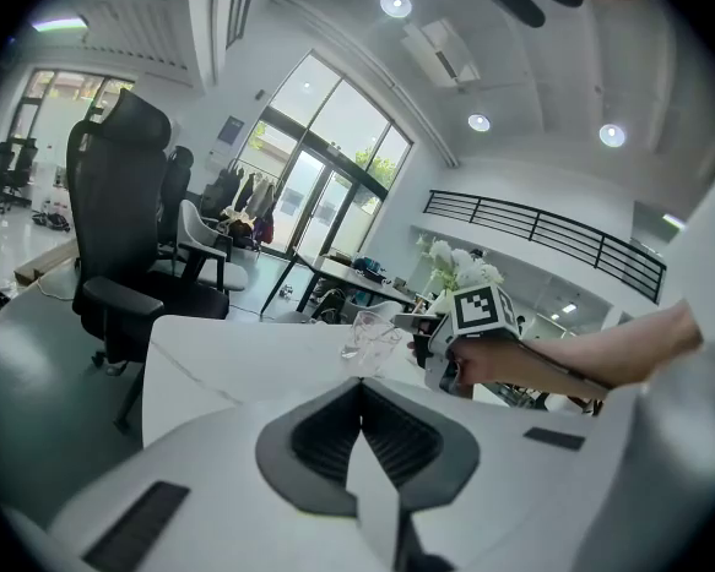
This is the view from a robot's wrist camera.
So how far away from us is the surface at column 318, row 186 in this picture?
Maybe 3.722 m.

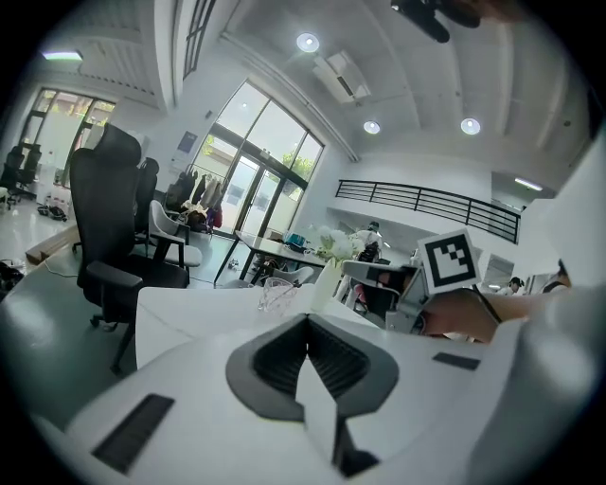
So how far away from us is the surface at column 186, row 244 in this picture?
Maybe 1.191 m.

